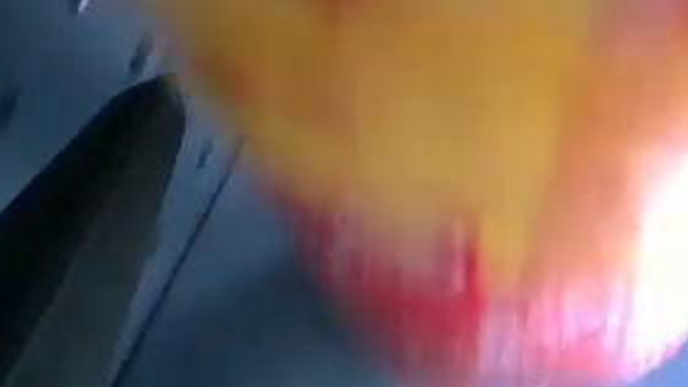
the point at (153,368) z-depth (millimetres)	198
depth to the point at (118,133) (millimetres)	109
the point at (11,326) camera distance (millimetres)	83
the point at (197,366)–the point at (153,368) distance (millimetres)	10
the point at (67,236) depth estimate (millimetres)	93
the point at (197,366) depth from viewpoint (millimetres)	198
